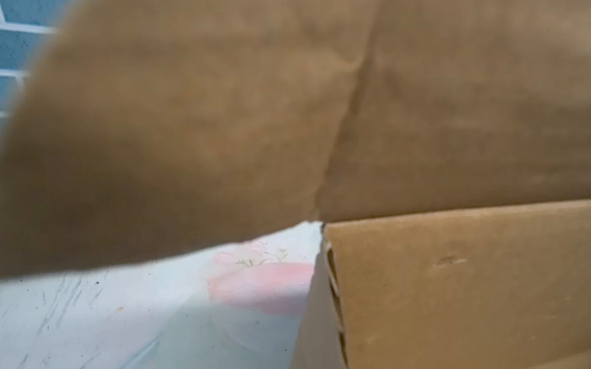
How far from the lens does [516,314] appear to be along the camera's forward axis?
145 millimetres

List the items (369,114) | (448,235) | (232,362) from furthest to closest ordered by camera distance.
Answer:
(232,362)
(448,235)
(369,114)

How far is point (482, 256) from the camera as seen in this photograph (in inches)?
3.89

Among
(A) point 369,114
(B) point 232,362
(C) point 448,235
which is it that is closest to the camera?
(A) point 369,114

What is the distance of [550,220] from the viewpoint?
90 millimetres

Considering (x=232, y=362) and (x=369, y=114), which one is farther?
(x=232, y=362)

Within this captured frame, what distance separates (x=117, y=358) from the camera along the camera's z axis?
0.247 meters

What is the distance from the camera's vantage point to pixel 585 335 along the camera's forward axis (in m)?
0.204

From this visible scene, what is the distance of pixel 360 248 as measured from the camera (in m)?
0.077

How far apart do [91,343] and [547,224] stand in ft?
1.002

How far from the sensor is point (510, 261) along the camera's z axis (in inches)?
4.18

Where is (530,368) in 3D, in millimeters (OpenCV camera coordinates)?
(177, 129, 221)

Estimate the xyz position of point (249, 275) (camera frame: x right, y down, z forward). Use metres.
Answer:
(-0.047, 0.090, 0.341)

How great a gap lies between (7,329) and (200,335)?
0.149 meters

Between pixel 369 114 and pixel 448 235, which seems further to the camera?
pixel 448 235

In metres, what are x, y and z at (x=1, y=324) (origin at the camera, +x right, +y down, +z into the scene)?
(-0.233, 0.105, 0.270)

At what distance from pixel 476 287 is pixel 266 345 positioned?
7.74 inches

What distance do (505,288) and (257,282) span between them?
0.248 m

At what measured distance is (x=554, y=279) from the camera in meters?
0.128

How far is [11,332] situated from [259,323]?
192 mm

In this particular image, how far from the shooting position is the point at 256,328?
279mm

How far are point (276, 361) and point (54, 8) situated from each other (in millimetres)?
404
